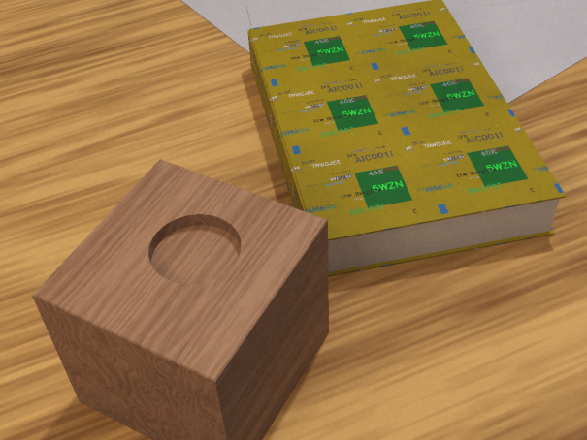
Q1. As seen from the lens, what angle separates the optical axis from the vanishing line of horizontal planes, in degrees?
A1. Roughly 47 degrees

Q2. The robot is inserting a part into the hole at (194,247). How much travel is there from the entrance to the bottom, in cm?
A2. Roughly 0.6 cm

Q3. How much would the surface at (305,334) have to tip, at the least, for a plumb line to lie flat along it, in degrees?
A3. Roughly 0 degrees

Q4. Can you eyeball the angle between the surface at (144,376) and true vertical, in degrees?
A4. Roughly 0 degrees

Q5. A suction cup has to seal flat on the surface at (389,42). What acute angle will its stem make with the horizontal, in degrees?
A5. Roughly 90 degrees

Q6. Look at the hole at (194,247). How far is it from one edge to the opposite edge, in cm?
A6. Roughly 3.5 cm

